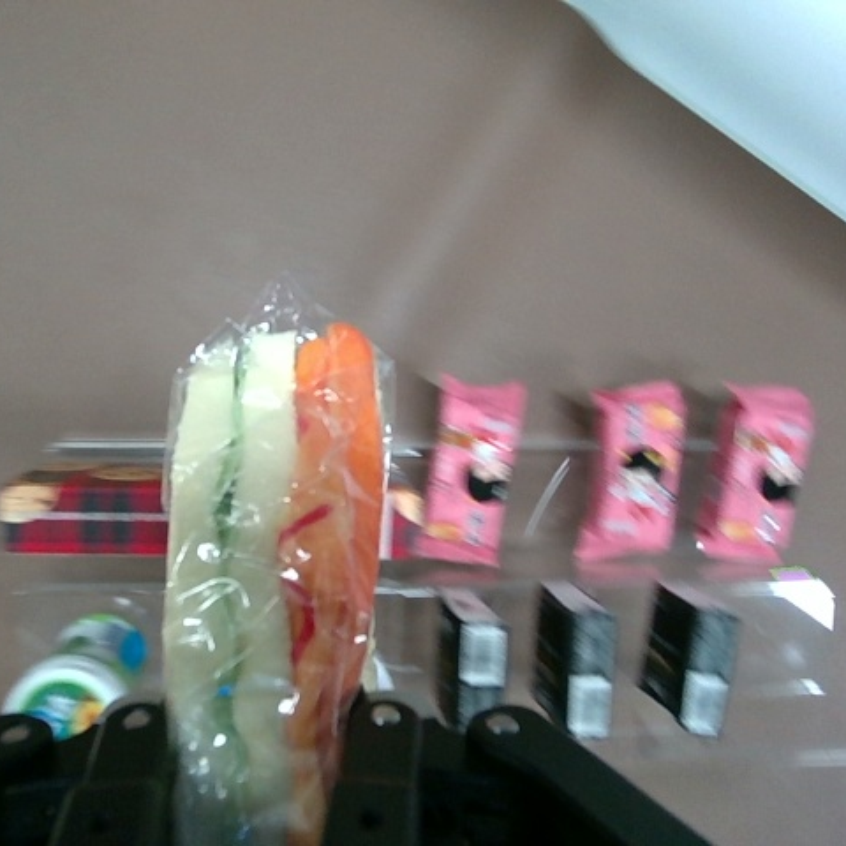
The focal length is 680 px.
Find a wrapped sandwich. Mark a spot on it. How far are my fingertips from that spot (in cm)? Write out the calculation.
Where the fingertips would meet: at (280, 657), depth ≈ 15.5 cm
Wrapped sandwich: at (275, 563), depth ≈ 13.0 cm
Ahead = object depth - fingertip depth = 13.0 - 15.5 = -2.5 cm
Right of the fingertips ≈ 0.1 cm
Down from the fingertips ≈ -2.7 cm
Straight-line distance = √(ahead² + right² + down²) = √((-2.5)² + 0.1² + (-2.7)²) = 3.7 cm
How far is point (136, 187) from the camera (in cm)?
48.0
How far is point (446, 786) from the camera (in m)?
0.098
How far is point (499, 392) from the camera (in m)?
0.457
